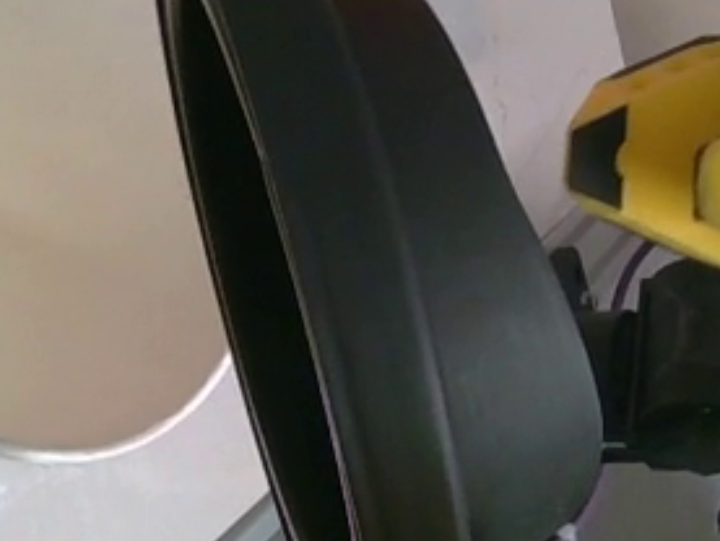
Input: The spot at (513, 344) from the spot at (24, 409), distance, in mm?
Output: 124 millimeters.
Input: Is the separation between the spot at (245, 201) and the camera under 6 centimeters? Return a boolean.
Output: False
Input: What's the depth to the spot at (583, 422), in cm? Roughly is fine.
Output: 9 centimeters.
